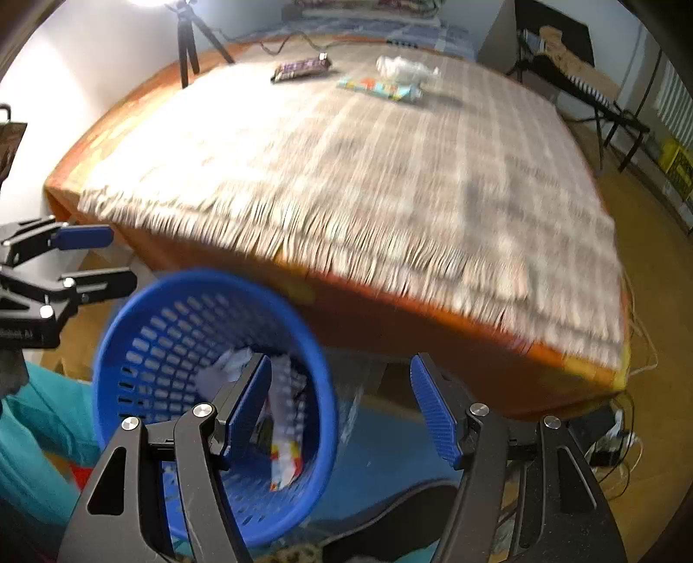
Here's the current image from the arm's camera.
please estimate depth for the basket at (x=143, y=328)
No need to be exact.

about 0.23m

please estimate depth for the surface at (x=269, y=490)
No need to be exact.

about 0.25m

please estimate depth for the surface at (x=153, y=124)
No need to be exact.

about 0.26m

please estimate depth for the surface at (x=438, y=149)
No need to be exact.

about 0.20m

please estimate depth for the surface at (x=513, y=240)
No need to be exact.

about 0.17m

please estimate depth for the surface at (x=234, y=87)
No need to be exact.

about 0.28m

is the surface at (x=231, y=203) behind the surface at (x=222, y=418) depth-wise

yes

